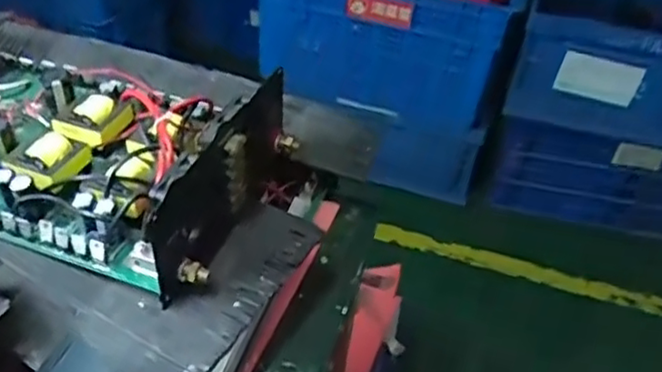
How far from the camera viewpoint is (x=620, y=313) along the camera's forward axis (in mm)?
1502

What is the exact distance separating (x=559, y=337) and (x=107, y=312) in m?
1.224

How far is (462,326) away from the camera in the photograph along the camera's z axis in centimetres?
148.4

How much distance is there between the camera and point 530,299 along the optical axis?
1.525 meters

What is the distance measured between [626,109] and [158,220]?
1.198 metres

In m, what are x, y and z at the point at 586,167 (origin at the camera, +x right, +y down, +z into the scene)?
(0.580, -0.041, 1.566)

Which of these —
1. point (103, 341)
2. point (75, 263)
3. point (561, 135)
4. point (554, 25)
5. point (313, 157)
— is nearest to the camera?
point (103, 341)

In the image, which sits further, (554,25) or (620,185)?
(620,185)

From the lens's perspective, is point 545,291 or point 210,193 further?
point 545,291

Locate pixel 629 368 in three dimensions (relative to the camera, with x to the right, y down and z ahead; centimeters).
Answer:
(59.7, 36.7, 137.3)

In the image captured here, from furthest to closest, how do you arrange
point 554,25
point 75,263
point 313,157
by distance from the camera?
point 554,25, point 313,157, point 75,263

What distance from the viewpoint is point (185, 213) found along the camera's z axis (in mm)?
429

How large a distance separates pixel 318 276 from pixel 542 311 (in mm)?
1114

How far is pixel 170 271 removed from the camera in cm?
40.5

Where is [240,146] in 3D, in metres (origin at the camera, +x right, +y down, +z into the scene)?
(-0.061, -0.026, 0.447)

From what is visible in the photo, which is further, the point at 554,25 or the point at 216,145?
the point at 554,25

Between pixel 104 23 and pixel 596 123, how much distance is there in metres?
1.426

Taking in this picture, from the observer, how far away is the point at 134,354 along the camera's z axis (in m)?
0.383

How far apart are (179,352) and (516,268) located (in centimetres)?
131.5

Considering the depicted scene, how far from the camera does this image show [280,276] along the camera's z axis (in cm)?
44.3

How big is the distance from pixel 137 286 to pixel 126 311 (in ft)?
0.055

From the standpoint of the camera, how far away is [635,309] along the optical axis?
58.82 inches

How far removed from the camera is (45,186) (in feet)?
1.482
